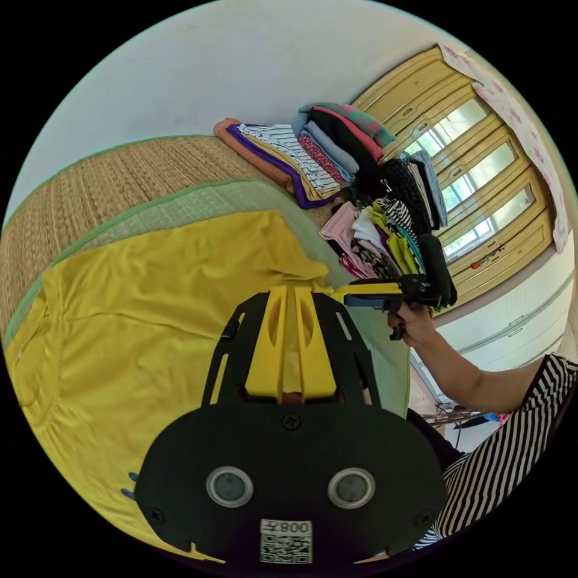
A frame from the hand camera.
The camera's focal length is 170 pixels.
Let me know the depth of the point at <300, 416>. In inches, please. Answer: 1.9 in
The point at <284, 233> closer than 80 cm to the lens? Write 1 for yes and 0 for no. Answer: 1
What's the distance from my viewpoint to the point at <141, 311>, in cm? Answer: 20.1 cm
